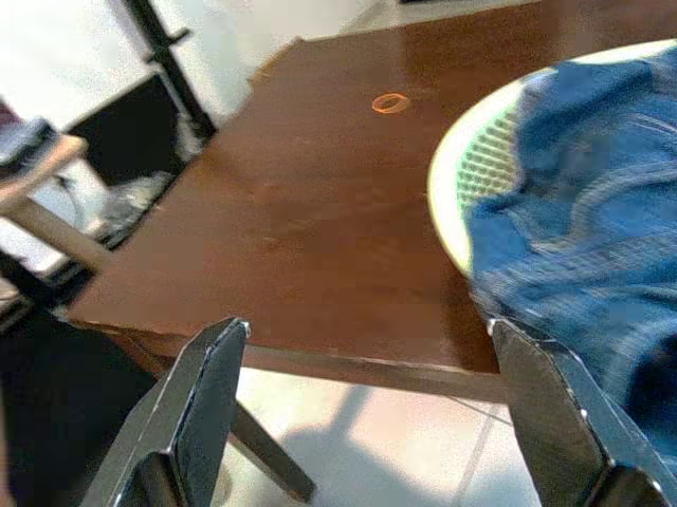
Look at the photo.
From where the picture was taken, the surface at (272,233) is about 0.467m away.
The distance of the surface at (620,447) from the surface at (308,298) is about 0.330m.
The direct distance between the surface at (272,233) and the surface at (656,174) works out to 0.340m.
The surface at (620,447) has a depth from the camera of 0.067m.
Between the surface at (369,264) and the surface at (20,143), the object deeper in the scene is the surface at (20,143).
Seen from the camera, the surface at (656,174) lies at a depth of 0.226m.
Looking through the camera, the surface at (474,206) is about 0.292m away.
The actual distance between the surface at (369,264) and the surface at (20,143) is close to 0.695m.
